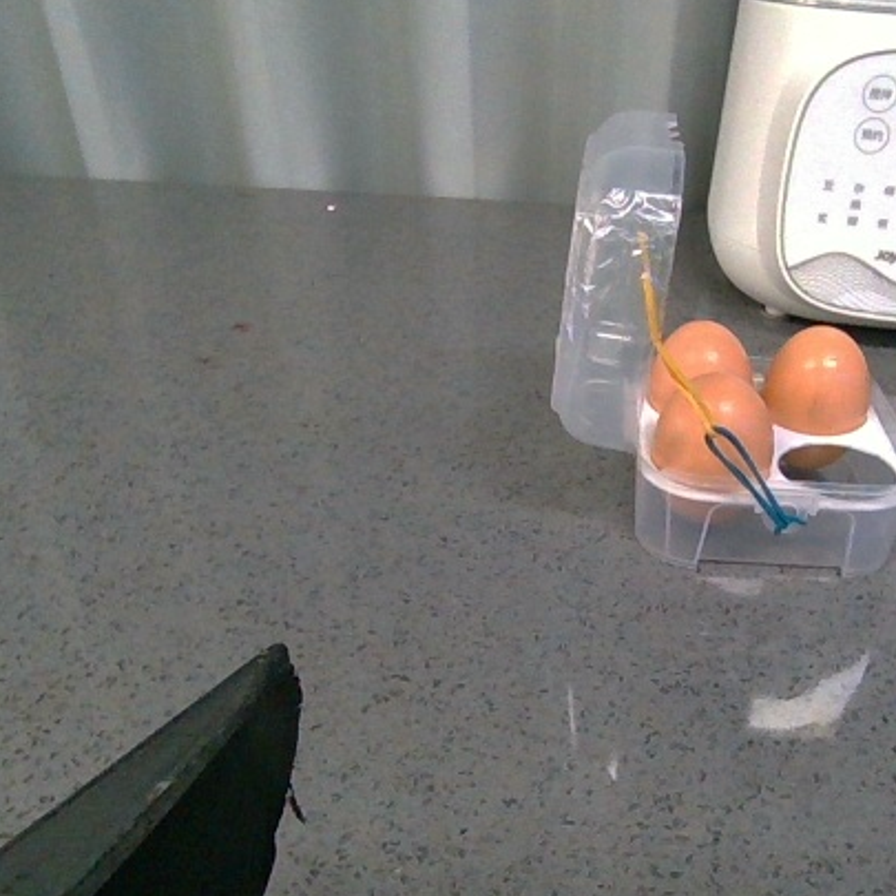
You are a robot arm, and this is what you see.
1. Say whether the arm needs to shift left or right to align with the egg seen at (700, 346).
Easy: right.
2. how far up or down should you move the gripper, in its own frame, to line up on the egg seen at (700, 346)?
It's 48 millimeters down in the gripper's frame.
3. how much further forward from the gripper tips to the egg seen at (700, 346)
235 millimeters.
